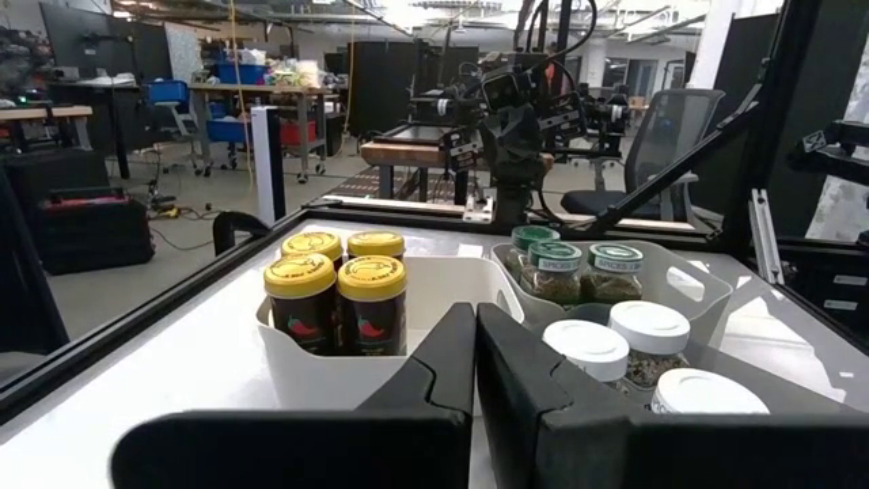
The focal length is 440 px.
Input: From this photo, how wide is the yellow-lidded jar at 372,277? Report lengths in cm. Just the number.
Output: 4.4
Input: Out of the white-lidded jar at 695,391 and the yellow-lidded jar at 372,277, which one is the farther away?
Output: yellow-lidded jar
Input: Need depth of the green lid at 526,235 from the camera. Report lengths in cm. Just the number.
Output: 41.3
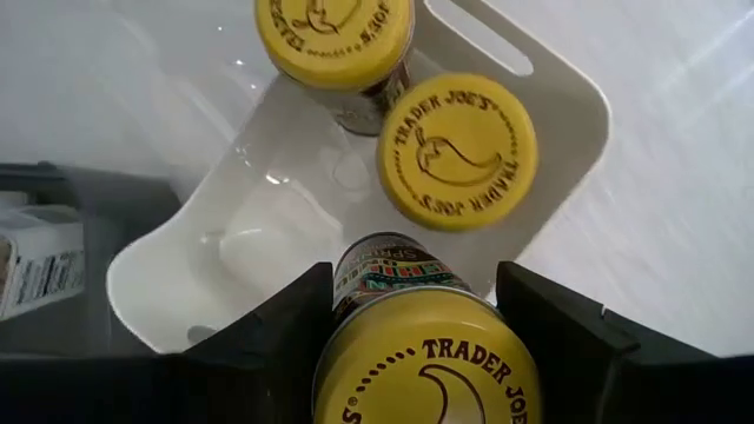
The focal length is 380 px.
Input: From this photo, how wide is the yellow-lidded spice jar at 456,151? Report lengths in cm. Just the number.
Output: 4.8
Input: Out of the white tray and the yellow-lidded spice jar at 456,151, which one is the farther away?
Output: white tray
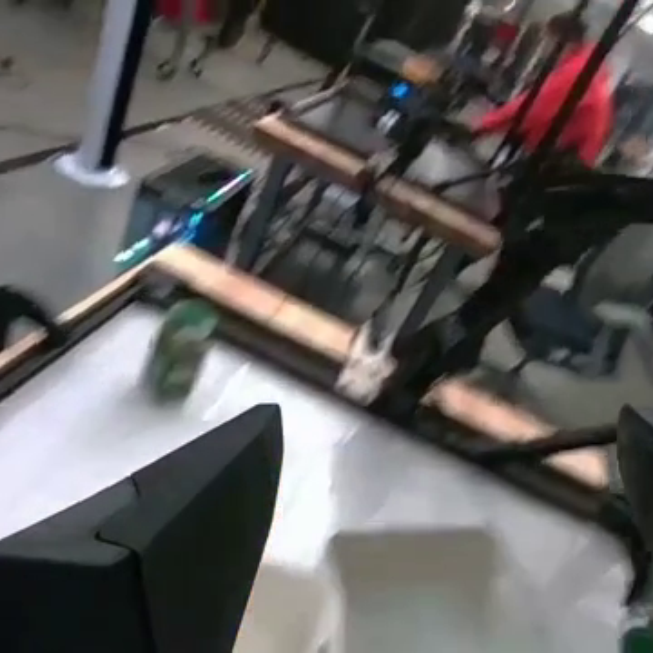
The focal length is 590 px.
Input: From this photo, how wide is the green-lidded jar at 184,338? Report lengths in cm. Just the number.
Output: 5.0
